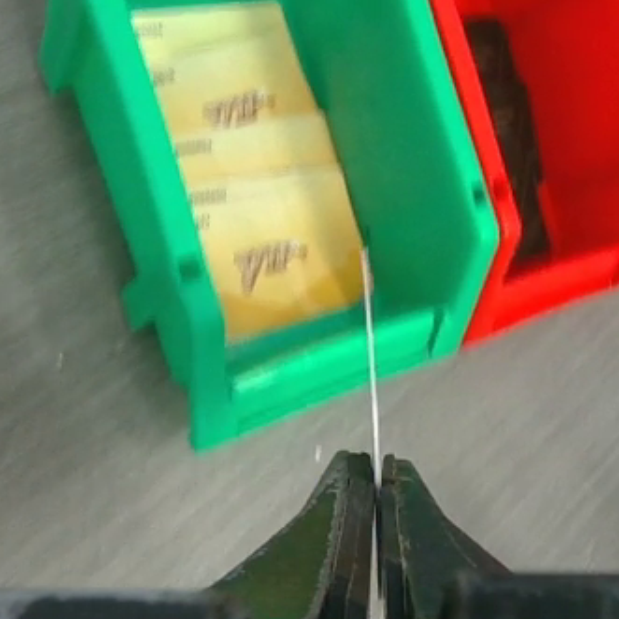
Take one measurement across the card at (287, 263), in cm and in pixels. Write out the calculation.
Real size ≈ 6.1 cm
Endpoints: (264, 176), (302, 320)
Size in the image = √((302 - 264)² + (320 - 176)²) = 149 px
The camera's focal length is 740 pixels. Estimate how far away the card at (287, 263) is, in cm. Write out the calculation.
Depth = focal length × real size / size in the image = 740 × 6.1 / 149 = 30.3 cm
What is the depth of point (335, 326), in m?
0.315
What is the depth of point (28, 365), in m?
0.257
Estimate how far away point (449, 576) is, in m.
0.084
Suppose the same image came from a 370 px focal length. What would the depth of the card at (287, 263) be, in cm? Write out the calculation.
Depth = focal length × real size / size in the image = 370 × 6.1 / 149 = 15.1 cm
